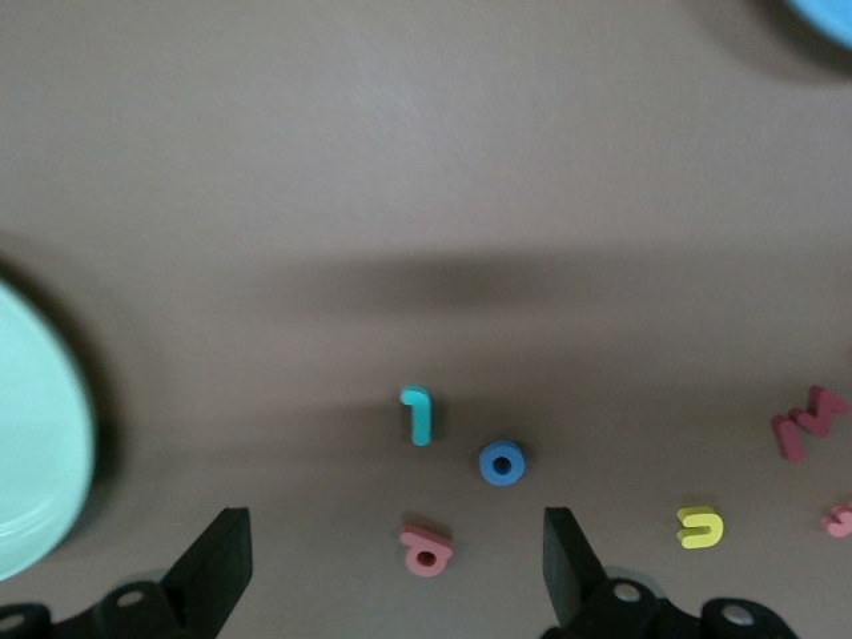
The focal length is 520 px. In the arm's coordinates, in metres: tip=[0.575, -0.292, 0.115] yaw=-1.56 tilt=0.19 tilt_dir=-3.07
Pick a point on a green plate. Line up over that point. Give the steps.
Green plate: pixel (45, 412)
Where the gripper would land: (408, 376)
Error right in the picture ≈ -0.197 m
Error up in the picture ≈ -0.012 m
Picture right, in the arm's axes = (cos(yaw), sin(yaw)) = (cos(-1.56), sin(-1.56)) = (0.011, -1.000)
Picture up, in the arm's axes = (-sin(yaw), cos(yaw)) = (1.000, 0.011)
Move = error right × picture right + error up × picture up = -0.197 × (0.011, -1.000) + (-0.012) × (1.000, 0.011) = (-0.014, 0.197) m
Target = tip + move = (0.575, -0.292) + (-0.014, 0.197) = (0.561, -0.095) m
Distance to move = √((-0.014)² + 0.197²) = 0.197 m
Lined up already (within 0.02 m)? 0.197 ≥ 0.02, so no
